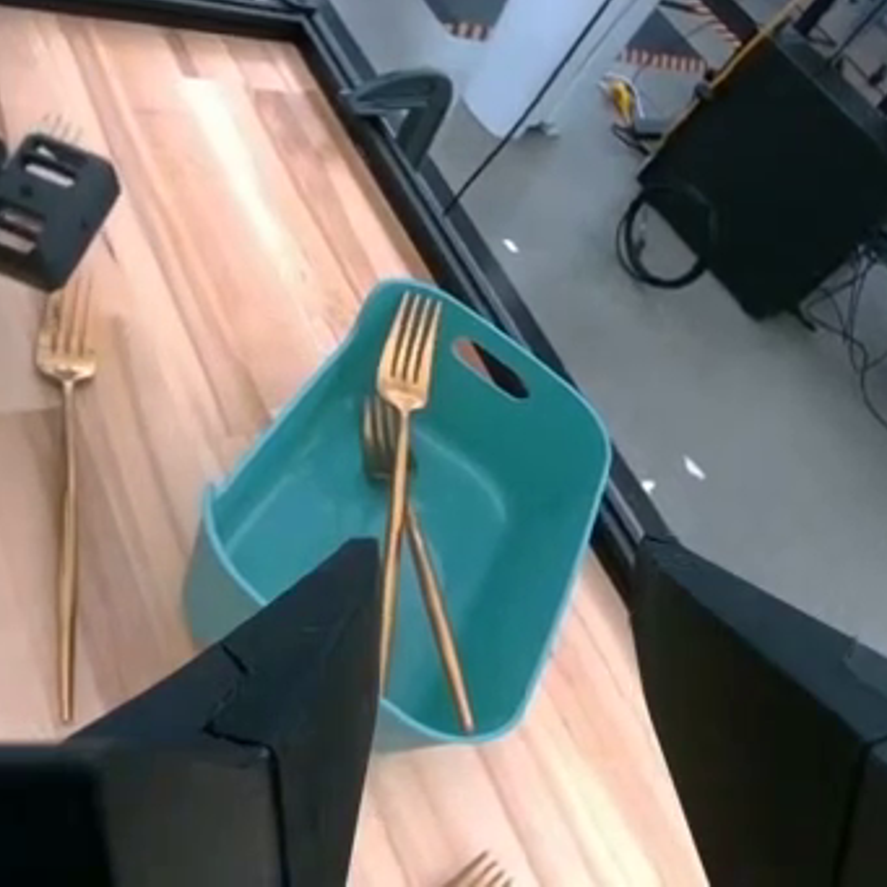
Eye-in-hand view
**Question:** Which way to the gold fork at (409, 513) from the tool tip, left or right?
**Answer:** left

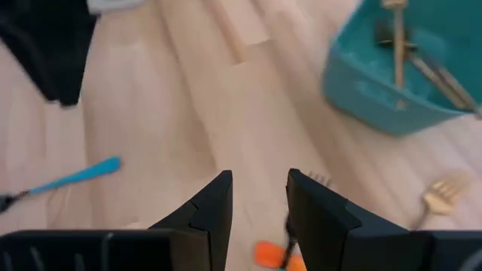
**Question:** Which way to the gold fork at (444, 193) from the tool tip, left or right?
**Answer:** right

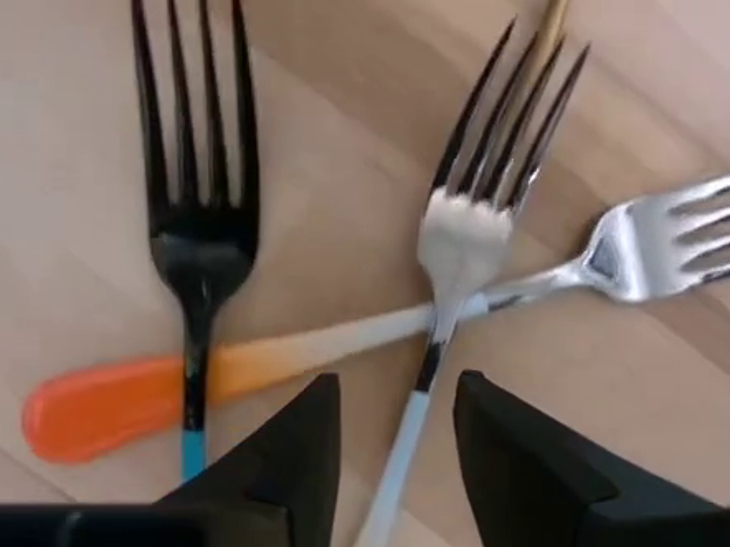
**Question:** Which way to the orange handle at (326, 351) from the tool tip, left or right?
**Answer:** left

